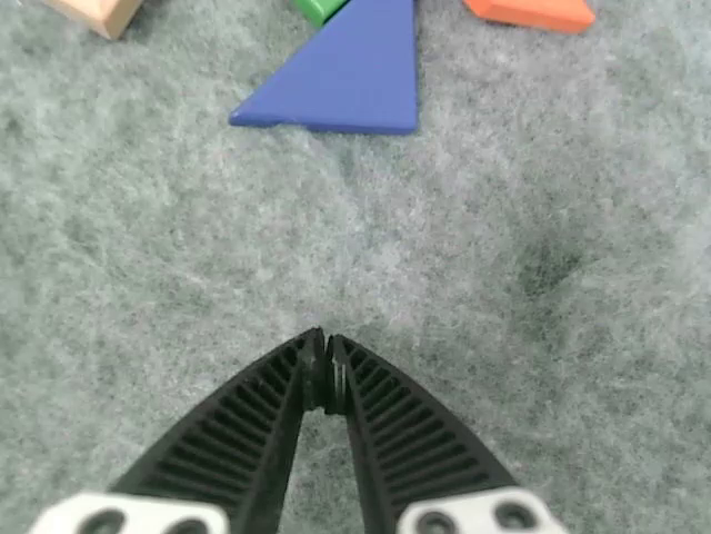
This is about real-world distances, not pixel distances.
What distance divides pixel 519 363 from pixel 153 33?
0.435 feet

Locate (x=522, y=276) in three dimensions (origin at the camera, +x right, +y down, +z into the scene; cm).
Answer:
(4.6, 0.3, 14.6)

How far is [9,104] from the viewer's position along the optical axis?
0.122 meters

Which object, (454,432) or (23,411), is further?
(23,411)

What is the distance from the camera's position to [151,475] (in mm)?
79

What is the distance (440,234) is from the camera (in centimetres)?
14.2

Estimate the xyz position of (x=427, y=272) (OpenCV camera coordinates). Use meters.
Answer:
(0.017, 0.001, 0.140)

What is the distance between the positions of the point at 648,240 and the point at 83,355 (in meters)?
0.161

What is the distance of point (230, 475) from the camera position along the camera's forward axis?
8.4 centimetres

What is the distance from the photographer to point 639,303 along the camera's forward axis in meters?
0.152

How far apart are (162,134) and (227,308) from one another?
4.8cm

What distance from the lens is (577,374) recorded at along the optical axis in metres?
0.147

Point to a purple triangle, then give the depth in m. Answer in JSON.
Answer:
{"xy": [349, 83], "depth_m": 0.130}

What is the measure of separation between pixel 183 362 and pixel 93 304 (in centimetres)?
2.6

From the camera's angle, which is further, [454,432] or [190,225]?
[190,225]

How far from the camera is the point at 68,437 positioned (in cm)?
12.1

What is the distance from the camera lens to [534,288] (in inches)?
5.77
